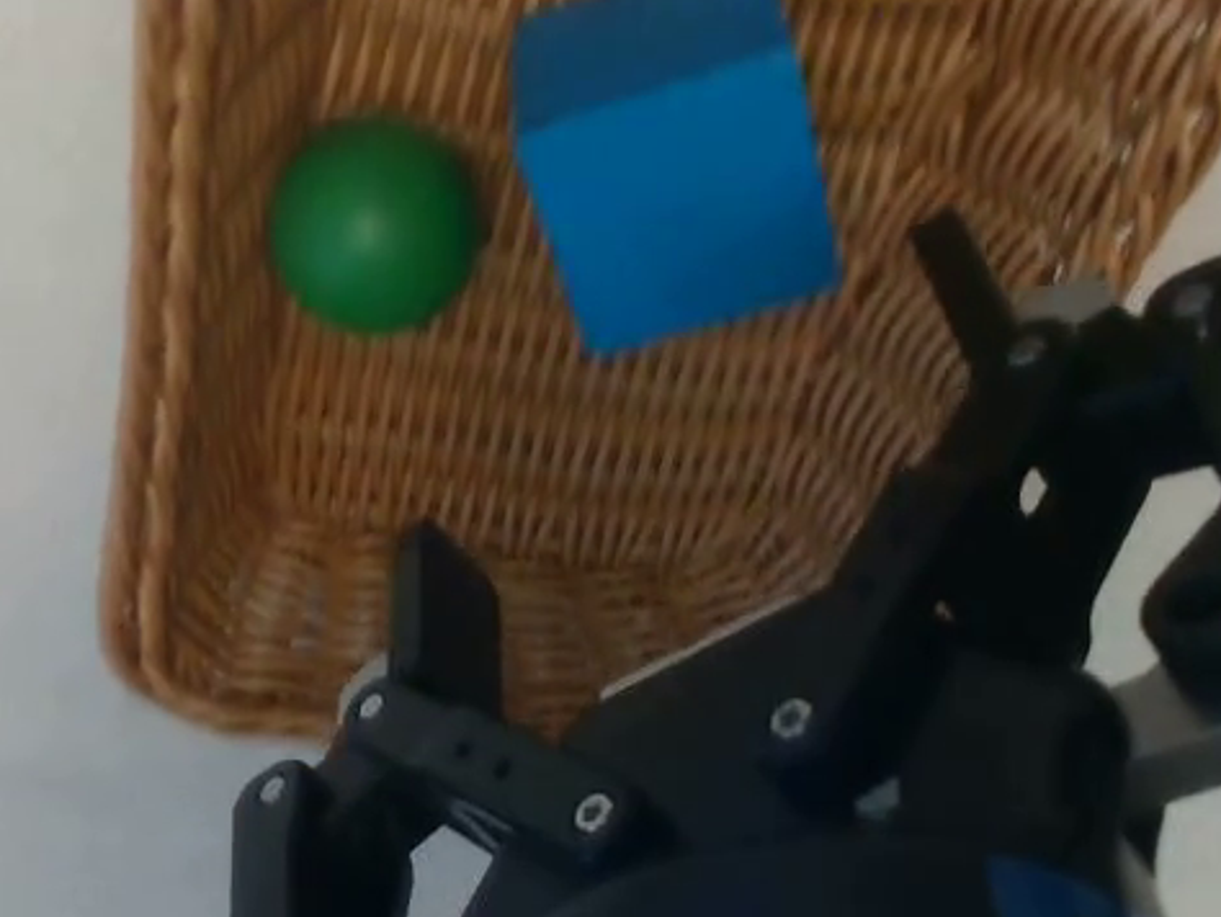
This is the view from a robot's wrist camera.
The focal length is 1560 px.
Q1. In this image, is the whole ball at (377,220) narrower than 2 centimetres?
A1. No.

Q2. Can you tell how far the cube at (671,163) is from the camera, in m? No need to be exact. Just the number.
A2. 0.27

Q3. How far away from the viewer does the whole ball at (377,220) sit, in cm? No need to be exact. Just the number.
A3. 30

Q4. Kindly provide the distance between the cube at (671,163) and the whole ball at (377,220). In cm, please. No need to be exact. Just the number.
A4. 6

